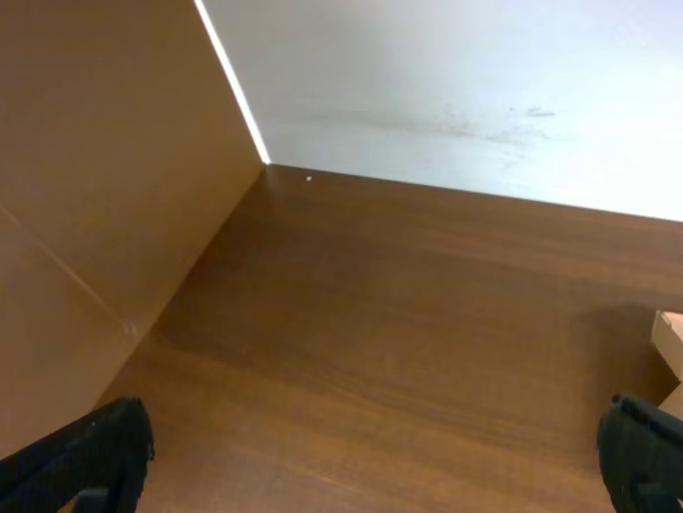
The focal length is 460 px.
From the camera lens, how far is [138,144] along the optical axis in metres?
0.691

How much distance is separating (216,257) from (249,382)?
0.853 feet

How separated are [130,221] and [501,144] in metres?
0.573

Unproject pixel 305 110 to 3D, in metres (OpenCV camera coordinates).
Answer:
(-0.062, -0.258, 0.827)

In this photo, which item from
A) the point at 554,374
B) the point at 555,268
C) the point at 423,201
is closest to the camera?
the point at 554,374

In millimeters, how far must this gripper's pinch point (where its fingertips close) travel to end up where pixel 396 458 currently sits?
507

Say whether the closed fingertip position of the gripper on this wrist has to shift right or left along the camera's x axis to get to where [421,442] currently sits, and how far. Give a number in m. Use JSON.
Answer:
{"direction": "right", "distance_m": 0.091}

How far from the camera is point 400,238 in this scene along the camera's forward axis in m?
0.773

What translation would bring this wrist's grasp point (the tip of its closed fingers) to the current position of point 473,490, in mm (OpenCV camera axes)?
(142, 232, 416)

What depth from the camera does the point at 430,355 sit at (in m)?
0.627

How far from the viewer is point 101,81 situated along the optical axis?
62.3 cm

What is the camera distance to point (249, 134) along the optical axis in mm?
919

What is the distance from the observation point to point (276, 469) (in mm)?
574

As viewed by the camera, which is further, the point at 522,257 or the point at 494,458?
the point at 522,257

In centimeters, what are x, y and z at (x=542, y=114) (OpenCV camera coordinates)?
(29.3, -20.6, 64.7)

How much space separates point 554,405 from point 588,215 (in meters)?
0.337

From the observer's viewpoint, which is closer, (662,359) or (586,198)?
(662,359)

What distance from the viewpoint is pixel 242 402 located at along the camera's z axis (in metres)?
0.642

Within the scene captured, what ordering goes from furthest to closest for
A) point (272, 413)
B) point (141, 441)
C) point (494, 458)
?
point (272, 413) → point (494, 458) → point (141, 441)

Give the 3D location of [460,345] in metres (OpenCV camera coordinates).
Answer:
(0.165, 0.123, 0.627)

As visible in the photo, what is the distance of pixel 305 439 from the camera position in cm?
59.1

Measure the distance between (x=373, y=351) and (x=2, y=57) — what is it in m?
0.544

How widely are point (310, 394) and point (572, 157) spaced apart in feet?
1.712

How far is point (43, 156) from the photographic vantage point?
572 millimetres

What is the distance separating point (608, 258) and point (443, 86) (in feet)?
1.185

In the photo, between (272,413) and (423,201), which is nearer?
(272,413)

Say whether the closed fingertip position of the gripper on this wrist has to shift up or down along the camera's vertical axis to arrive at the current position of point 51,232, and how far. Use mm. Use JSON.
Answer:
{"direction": "up", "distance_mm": 63}
